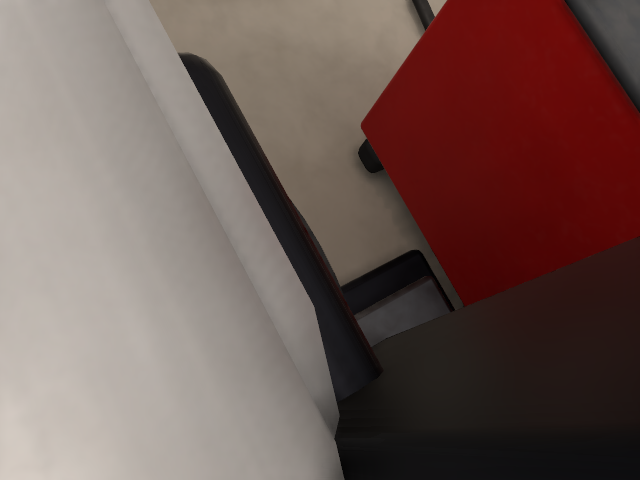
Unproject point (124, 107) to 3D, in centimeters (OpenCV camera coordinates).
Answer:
(-15.7, -10.6, 46.7)

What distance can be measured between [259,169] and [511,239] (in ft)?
2.89

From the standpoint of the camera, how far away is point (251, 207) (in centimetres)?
58.7

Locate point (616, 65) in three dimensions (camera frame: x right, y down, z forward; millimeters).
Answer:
(545, -321, 1071)

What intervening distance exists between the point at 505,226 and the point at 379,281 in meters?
0.47

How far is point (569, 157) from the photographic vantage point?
1.27 meters

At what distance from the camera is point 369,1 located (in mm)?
2300

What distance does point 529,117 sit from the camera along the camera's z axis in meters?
1.32

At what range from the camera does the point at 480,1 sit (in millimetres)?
1303

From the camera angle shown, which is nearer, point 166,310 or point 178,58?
point 166,310

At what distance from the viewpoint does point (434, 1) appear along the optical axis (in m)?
2.40

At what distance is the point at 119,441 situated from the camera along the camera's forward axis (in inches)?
13.35

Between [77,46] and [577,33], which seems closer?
[77,46]

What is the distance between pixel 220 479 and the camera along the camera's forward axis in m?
0.36

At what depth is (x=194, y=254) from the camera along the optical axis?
0.44m

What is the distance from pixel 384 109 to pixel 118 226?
148.3 centimetres

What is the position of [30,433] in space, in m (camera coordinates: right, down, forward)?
(-0.158, 0.106, 0.319)

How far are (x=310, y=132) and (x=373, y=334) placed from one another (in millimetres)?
779

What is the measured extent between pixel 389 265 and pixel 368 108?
62.4 centimetres

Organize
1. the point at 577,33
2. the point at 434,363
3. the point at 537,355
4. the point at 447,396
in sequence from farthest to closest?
the point at 577,33
the point at 434,363
the point at 447,396
the point at 537,355

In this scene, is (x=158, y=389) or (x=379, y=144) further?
(x=379, y=144)

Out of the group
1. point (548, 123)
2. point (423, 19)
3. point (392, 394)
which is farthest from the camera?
point (423, 19)

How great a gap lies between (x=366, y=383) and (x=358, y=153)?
4.302 ft
